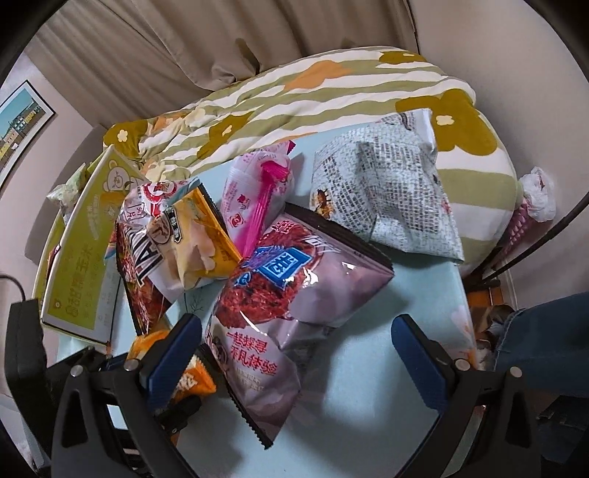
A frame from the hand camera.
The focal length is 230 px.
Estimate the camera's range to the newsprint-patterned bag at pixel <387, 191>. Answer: 10.9 centimetres
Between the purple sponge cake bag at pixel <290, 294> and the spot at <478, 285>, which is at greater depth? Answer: The spot at <478, 285>
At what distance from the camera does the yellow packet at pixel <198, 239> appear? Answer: 17.0 centimetres
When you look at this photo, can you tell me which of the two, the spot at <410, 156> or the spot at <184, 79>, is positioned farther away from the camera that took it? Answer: The spot at <184, 79>
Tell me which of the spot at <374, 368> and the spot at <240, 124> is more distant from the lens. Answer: The spot at <240, 124>
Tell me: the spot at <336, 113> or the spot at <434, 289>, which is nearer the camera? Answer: The spot at <434, 289>
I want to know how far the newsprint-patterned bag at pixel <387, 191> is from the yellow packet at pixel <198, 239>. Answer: 14.1 centimetres
